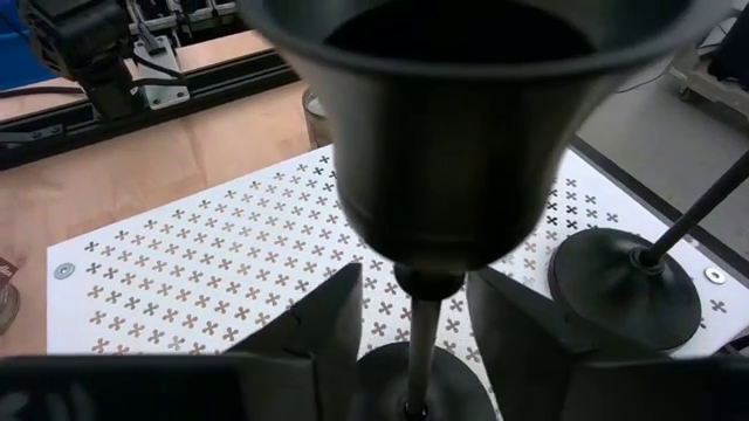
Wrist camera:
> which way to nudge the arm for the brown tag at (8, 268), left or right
Left!
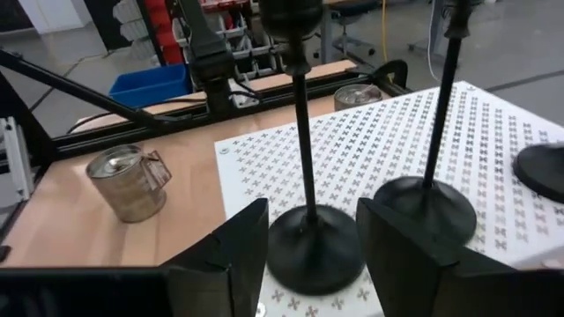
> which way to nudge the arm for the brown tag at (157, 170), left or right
Left!
